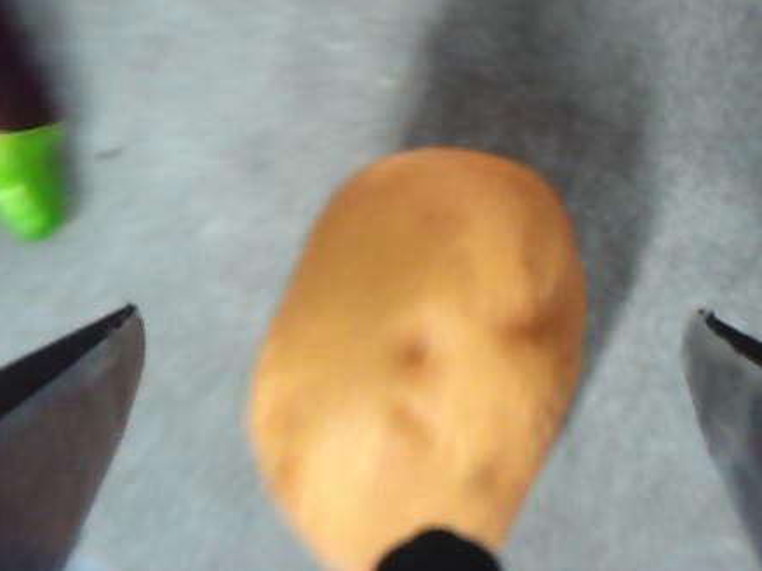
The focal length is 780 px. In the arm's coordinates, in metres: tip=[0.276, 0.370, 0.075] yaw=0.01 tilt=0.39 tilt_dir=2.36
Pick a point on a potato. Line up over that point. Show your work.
Potato: pixel (420, 361)
Spot straight below the gripper: (429, 323)
Gap right in the picture ~ -0.001 m
Gap up in the picture ~ -0.007 m
Picture right, in the arm's axes = (cos(yaw), sin(yaw)) = (cos(0.01), sin(0.01)) = (1.000, 0.010)
Picture up, in the arm's axes = (-sin(yaw), cos(yaw)) = (-0.010, 1.000)
Move = gap right * picture right + gap up * picture up = -0.001 * (1.000, 0.010) + (-0.007) * (-0.010, 1.000) = (-0.001, -0.007) m
New position = tip + move = (0.276, 0.370) + (-0.001, -0.007) = (0.275, 0.363) m
Length of the move = sqrt((-0.001)**2 + (-0.007)**2) = 0.007 m
Lined up to begin with (within 0.02 m)? 0.007 < 0.02, so yes
